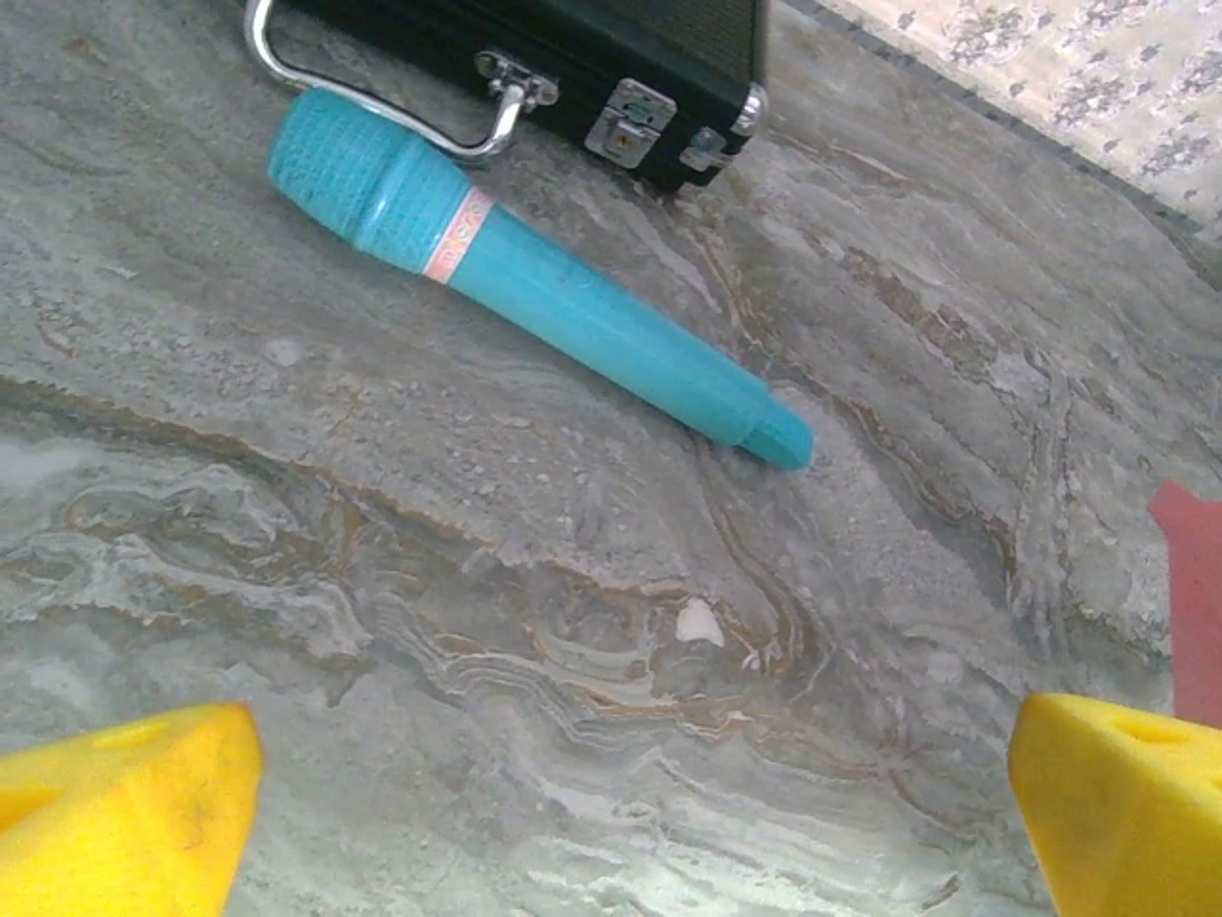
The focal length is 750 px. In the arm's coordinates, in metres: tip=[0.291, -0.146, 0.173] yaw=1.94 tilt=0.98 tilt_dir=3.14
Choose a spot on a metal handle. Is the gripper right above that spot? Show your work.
Metal handle: at (520, 86)
Where the gripper would land: (374, 780)
Offset right in the picture ≈ 0.014 m
Offset up in the picture ≈ 0.261 m
Picture right, in the arm's axes = (cos(yaw), sin(yaw)) = (cos(1.94), sin(1.94)) = (-0.361, 0.933)
Picture up, in the arm's axes = (-sin(yaw), cos(yaw)) = (-0.933, -0.361)
Move = offset right × picture right + offset up × picture up = 0.014 × (-0.361, 0.933) + 0.261 × (-0.933, -0.361) = (-0.249, -0.081) m
New position = tip + move = (0.291, -0.146) + (-0.249, -0.081) = (0.042, -0.227) m
Length of the move = √((-0.249)² + (-0.081)²) = 0.262 m
Lined up (within 0.02 m)? 0.262 ≥ 0.02, so no
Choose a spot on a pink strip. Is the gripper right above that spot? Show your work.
Pink strip: at (472, 211)
Where the gripper would land: (374, 780)
Offset right in the picture ≈ -0.001 m
Offset up in the picture ≈ 0.180 m
Picture right, in the arm's axes = (cos(yaw), sin(yaw)) = (cos(1.94), sin(1.94)) = (-0.361, 0.933)
Picture up, in the arm's axes = (-sin(yaw), cos(yaw)) = (-0.933, -0.361)
Move = offset right × picture right + offset up × picture up = -0.001 × (-0.361, 0.933) + 0.180 × (-0.933, -0.361) = (-0.168, -0.066) m
New position = tip + move = (0.291, -0.146) + (-0.168, -0.066) = (0.123, -0.212) m
Length of the move = √((-0.168)² + (-0.066)²) = 0.180 m
Lined up (within 0.02 m)? 0.180 ≥ 0.02, so no
